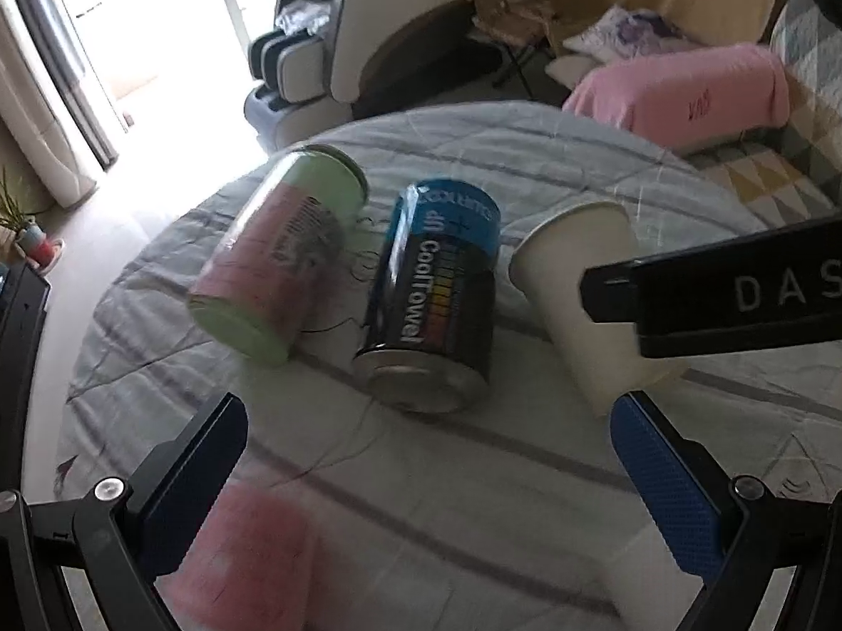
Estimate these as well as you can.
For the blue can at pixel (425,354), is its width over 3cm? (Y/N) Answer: Y.
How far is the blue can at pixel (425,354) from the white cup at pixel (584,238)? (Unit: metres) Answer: 0.090m.
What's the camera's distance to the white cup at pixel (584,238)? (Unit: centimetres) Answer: 19.3cm.
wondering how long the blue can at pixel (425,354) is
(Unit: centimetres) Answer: 12.1cm.
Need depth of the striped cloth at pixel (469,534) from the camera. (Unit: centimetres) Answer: 17.1cm.
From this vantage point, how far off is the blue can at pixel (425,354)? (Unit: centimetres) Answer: 17.4cm.
